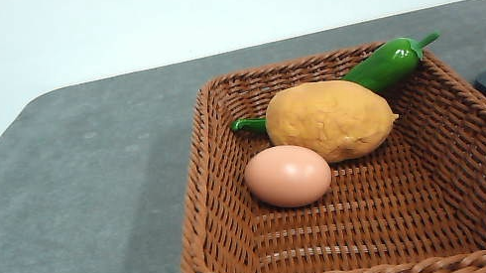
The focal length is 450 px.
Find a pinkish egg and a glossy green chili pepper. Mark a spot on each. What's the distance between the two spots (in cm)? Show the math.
Pinkish egg: pixel (287, 176), depth ≈ 30.0 cm
Glossy green chili pepper: pixel (390, 63), depth ≈ 35.8 cm
Gap across the image ≈ 13.0 cm
Depth gap = 35.8 - 30.0 = 5.8 cm
Straight-line distance = sqrt(gap across the image^2 + depth gap^2) = sqrt(13.0^2 + 5.8^2) = 14.2 cm
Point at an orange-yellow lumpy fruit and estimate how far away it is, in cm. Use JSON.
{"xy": [330, 118], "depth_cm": 32.1}
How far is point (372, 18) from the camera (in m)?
0.68
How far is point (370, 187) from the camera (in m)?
0.32
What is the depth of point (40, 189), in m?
0.45
